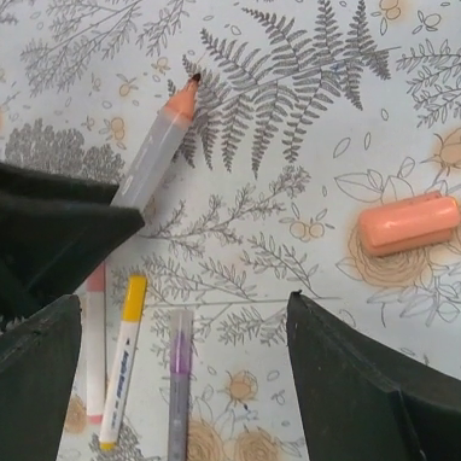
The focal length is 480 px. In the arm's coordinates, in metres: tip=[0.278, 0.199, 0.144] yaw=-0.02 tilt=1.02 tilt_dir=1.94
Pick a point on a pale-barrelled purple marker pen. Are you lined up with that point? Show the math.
Pale-barrelled purple marker pen: at (181, 320)
Where the gripper would land if lowered vertically: (312, 289)
Gap right in the picture ≈ -0.081 m
Gap up in the picture ≈ -0.021 m
Picture right, in the arm's axes = (cos(yaw), sin(yaw)) = (cos(-0.02), sin(-0.02)) = (1.000, -0.020)
Picture up, in the arm's axes = (-sin(yaw), cos(yaw)) = (0.020, 1.000)
Move = gap right × picture right + gap up × picture up = -0.081 × (1.000, -0.020) + (-0.021) × (0.020, 1.000) = (-0.081, -0.019) m
Target = tip + move = (0.278, 0.199) + (-0.081, -0.019) = (0.197, 0.180) m
Length of the move = √((-0.081)² + (-0.019)²) = 0.083 m
Lined up (within 0.02 m)? 0.083 ≥ 0.02, so no
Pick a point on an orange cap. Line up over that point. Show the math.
Orange cap: at (425, 220)
Where the gripper would land if lowered vertically: (312, 289)
Gap right in the picture ≈ 0.058 m
Gap up in the picture ≈ 0.034 m
Picture right, in the arm's axes = (cos(yaw), sin(yaw)) = (cos(-0.02), sin(-0.02)) = (1.000, -0.020)
Picture up, in the arm's axes = (-sin(yaw), cos(yaw)) = (0.020, 1.000)
Move = gap right × picture right + gap up × picture up = 0.058 × (1.000, -0.020) + 0.034 × (0.020, 1.000) = (0.059, 0.033) m
Target = tip + move = (0.278, 0.199) + (0.059, 0.033) = (0.337, 0.232) m
Length of the move = √(0.059² + 0.033²) = 0.068 m
Lined up before moving (within 0.02 m)? 0.068 ≥ 0.02, so no
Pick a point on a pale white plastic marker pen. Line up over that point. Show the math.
Pale white plastic marker pen: at (138, 284)
Where the gripper would land if lowered vertically: (312, 289)
Gap right in the picture ≈ -0.115 m
Gap up in the picture ≈ 0.001 m
Picture right, in the arm's axes = (cos(yaw), sin(yaw)) = (cos(-0.02), sin(-0.02)) = (1.000, -0.020)
Picture up, in the arm's axes = (-sin(yaw), cos(yaw)) = (0.020, 1.000)
Move = gap right × picture right + gap up × picture up = -0.115 × (1.000, -0.020) + 0.001 × (0.020, 1.000) = (-0.115, 0.003) m
Target = tip + move = (0.278, 0.199) + (-0.115, 0.003) = (0.163, 0.202) m
Length of the move = √((-0.115)² + 0.003²) = 0.115 m
Lined up before moving (within 0.02 m)? 0.115 ≥ 0.02, so no
